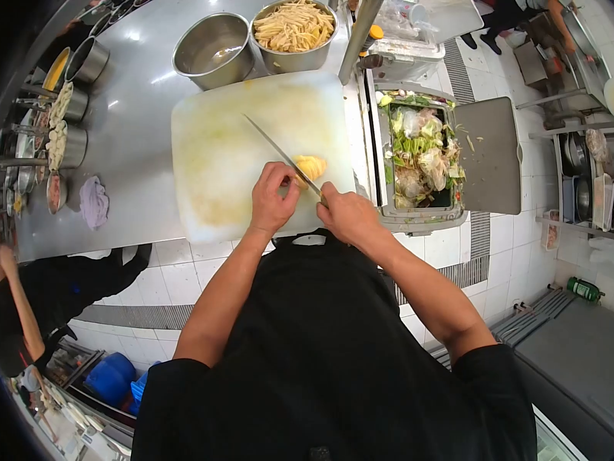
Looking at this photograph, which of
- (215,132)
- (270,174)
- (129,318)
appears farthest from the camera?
(129,318)

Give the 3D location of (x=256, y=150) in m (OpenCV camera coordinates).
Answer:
(-0.105, -0.161, 0.448)

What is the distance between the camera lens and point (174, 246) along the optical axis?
140.8 cm

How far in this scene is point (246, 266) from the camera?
39.6 centimetres

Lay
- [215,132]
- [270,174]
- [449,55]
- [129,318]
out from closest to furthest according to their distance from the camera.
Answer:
[270,174] → [215,132] → [449,55] → [129,318]

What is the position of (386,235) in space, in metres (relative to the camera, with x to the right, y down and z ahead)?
(0.125, 0.008, 0.358)

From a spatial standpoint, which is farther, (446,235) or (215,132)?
(446,235)

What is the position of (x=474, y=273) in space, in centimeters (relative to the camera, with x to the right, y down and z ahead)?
(130.9, 34.4, 148.3)

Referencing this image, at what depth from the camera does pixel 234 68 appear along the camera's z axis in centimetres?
39.9

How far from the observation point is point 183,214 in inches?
19.03

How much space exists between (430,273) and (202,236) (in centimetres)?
46.1

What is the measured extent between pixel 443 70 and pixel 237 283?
1.877m

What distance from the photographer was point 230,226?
0.487 metres

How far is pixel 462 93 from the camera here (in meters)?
1.282

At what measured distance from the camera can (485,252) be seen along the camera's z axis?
1457 millimetres

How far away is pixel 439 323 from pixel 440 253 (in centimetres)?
133.4

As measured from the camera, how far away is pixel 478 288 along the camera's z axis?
150.4 centimetres

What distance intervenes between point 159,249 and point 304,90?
1466 mm

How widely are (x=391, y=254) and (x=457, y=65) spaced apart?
192.5 centimetres

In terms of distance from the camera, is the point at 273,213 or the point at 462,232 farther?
the point at 462,232

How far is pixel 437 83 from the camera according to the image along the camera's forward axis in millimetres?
1242

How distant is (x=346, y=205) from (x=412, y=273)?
0.491ft
